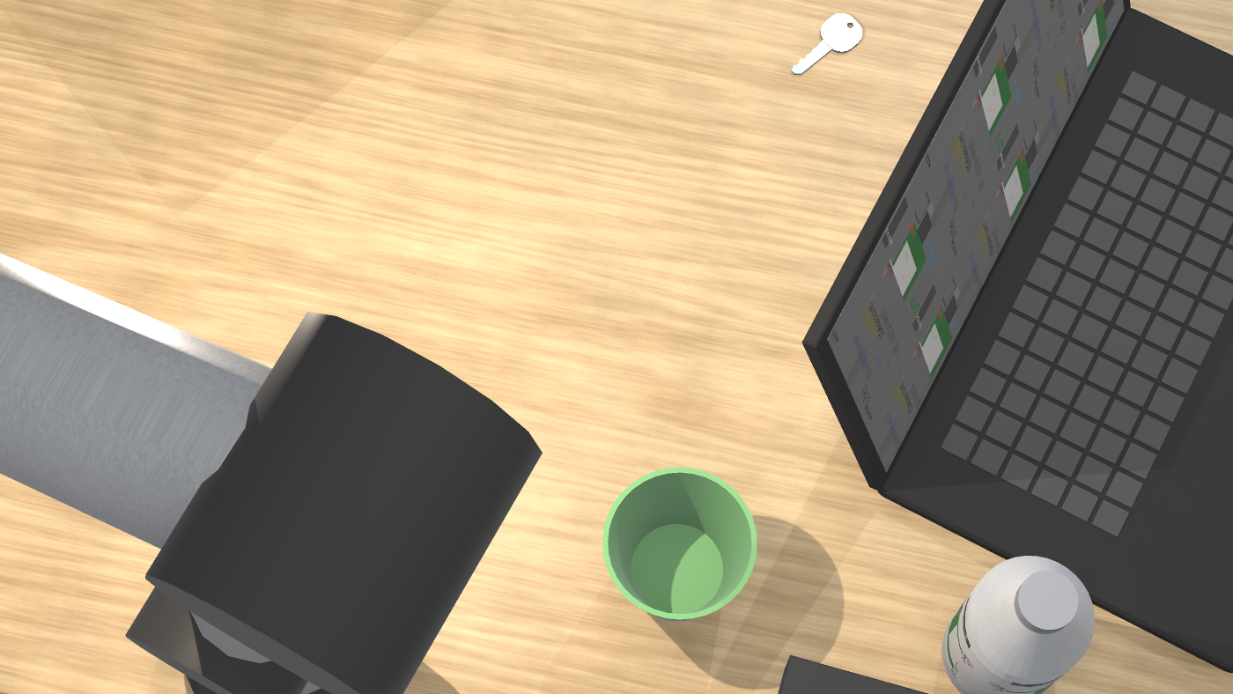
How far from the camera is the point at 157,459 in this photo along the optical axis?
77.6 cm

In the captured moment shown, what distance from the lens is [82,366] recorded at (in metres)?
0.79

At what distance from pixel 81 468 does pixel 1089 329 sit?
30.06 inches

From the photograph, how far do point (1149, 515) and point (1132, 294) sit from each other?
131 mm

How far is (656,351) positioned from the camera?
1417 millimetres

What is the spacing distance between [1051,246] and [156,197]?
53.1cm

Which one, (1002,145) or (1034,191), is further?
(1034,191)

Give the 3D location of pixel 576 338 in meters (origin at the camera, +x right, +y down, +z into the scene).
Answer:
(-0.023, -0.005, 1.419)

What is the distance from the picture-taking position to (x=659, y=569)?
4.517ft

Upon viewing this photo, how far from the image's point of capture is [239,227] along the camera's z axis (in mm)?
1440

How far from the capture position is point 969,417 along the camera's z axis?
1.39 meters

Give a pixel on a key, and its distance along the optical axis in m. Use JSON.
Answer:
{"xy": [832, 40], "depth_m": 1.468}

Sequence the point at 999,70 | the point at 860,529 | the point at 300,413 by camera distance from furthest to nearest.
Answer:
the point at 860,529
the point at 999,70
the point at 300,413

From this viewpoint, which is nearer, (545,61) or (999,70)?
(999,70)

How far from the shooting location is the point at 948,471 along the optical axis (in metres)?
1.38

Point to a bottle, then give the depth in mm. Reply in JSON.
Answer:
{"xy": [1019, 629], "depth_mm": 1227}

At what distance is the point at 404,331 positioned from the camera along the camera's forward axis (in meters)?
1.42

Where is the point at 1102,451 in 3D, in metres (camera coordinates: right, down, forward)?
(0.278, 0.060, 1.386)

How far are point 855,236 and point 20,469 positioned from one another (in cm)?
72.1
